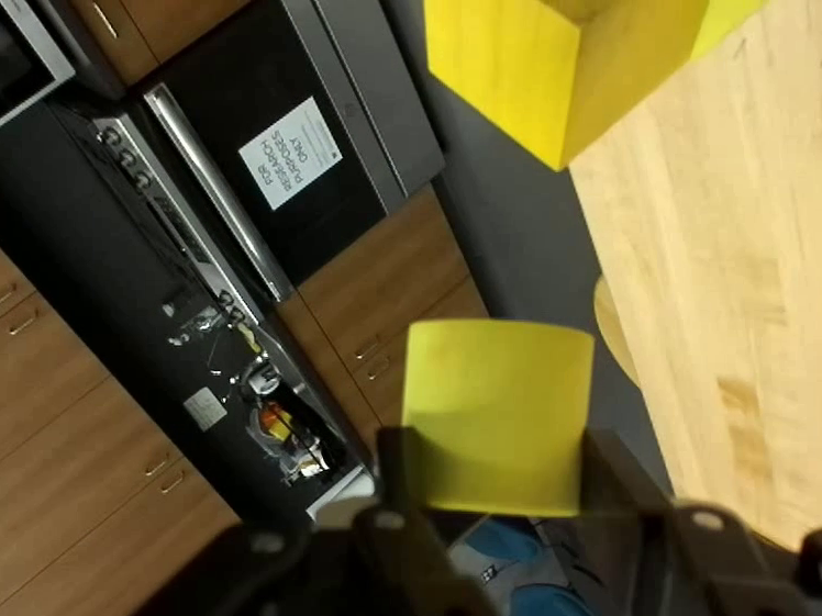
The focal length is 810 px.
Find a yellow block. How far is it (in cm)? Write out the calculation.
Pixel: (495, 371)
Endpoints: (487, 511), (502, 321)
Span in the image = sqrt((502 - 487)**2 + (511 - 321)**2) = 191 px
True span ~ 3.7 cm
Distance from the camera = focal length * true span / span in the image = 810 * 3.7 / 191 = 15.7 cm
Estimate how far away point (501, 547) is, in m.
3.347
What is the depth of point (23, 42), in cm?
225.4
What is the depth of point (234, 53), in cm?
229.9
